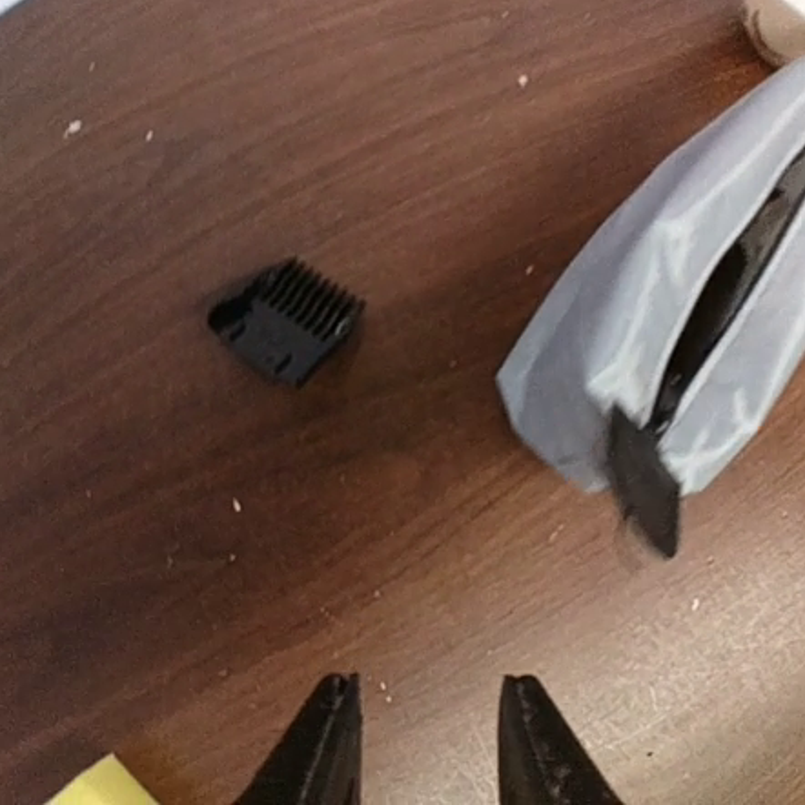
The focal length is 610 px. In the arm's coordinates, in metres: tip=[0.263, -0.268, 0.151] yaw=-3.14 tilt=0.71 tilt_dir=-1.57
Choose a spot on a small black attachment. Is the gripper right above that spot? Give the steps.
Small black attachment: pixel (286, 319)
Going straight down, the gripper lands at: (428, 623)
Offset right in the image: about -0.060 m
Offset up in the image: about 0.122 m
Image right, in the arm's axes = (cos(yaw), sin(yaw)) = (cos(-3.14), sin(-3.14)) = (-1.000, -0.002)
Image up, in the arm's axes = (-sin(yaw), cos(yaw)) = (0.002, -1.000)
Move = offset right * image right + offset up * image up = -0.060 * (-1.000, -0.002) + 0.122 * (0.002, -1.000) = (0.060, -0.122) m
Target = tip + move = (0.263, -0.268) + (0.060, -0.122) = (0.323, -0.390) m
Distance to move = sqrt(0.060^2 + (-0.122)^2) = 0.136 m
Lined up (within 0.02 m)? 0.136 >= 0.02, so no
